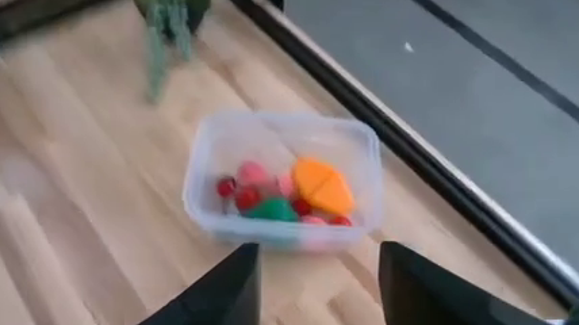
Horizontally, is the red berry at column 226, row 186 to the left or right of the gripper in the frame? -> left
Camera directions only: what left/right, up/down and forward/back move takes the red fruit at column 300, row 206 to the red berry at column 226, row 186? Give it in millimeters. A rough figure will do. -> left: 78 mm, up: 21 mm, forward: 15 mm
